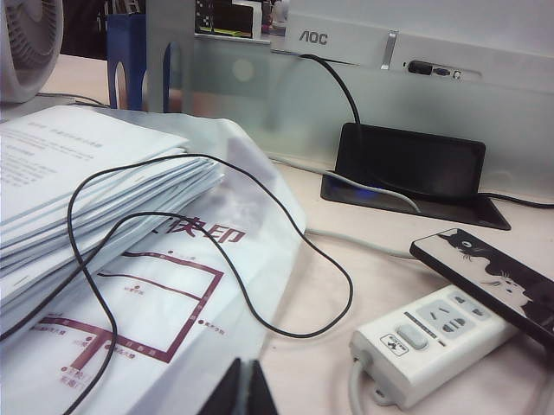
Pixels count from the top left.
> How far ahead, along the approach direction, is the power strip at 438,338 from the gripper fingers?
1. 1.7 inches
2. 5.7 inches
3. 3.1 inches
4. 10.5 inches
2.
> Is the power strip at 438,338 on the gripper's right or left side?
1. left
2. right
2.
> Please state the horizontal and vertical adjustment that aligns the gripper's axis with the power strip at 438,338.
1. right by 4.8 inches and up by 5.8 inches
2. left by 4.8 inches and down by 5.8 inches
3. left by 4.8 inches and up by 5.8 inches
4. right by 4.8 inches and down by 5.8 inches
4.
